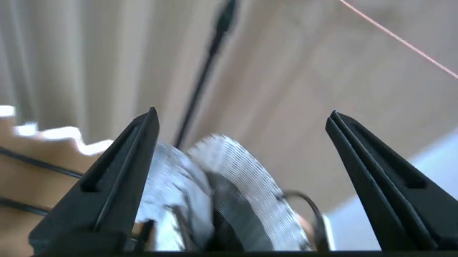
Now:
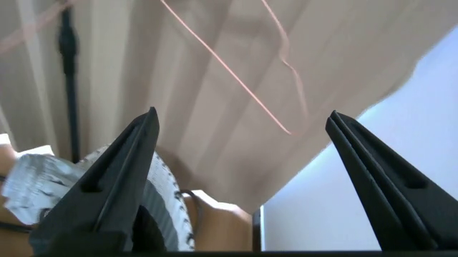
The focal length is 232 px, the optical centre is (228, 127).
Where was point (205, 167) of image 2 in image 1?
[275, 171]
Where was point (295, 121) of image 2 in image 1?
[388, 123]
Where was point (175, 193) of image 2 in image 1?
[276, 195]
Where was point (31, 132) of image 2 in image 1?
[97, 128]
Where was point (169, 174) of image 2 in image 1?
[266, 173]
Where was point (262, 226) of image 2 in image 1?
[326, 237]
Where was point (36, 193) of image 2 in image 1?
[171, 187]
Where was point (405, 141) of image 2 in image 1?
out of view
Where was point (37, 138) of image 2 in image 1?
[101, 135]
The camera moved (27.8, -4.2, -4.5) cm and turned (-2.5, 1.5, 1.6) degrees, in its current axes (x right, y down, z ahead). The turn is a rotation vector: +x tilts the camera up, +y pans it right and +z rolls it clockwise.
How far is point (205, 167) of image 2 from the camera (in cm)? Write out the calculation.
In image 1: (275, 171)
Lens distortion: small
Corrected for the turn = (275, 171) rotated by (2.5, -1.5, -1.6) degrees = (269, 159)
Shift in x = 269 - 205 = 64 px
Pixels from centre = 269 - 228 = 41 px
Depth = (focal length * move right - pixels from centre * move ahead) / shift = (232 * 27.8 - 41 * (-4.5)) / 64 = (6449.6 - (-184.5)) / 64 = 6634.1 / 64 = 103.7 cm
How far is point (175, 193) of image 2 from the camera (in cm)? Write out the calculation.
In image 1: (276, 195)
Lens distortion: small
Corrected for the turn = (276, 195) rotated by (2.5, -1.5, -1.6) degrees = (271, 183)
Shift in x = 271 - 175 = 96 px
Pixels from centre = 271 - 228 = 43 px
Depth = (focal length * move right - pixels from centre * move ahead) / shift = (232 * 27.8 - 43 * (-4.5)) / 96 = (6449.6 - (-193.5)) / 96 = 6643.1 / 96 = 69.2 cm
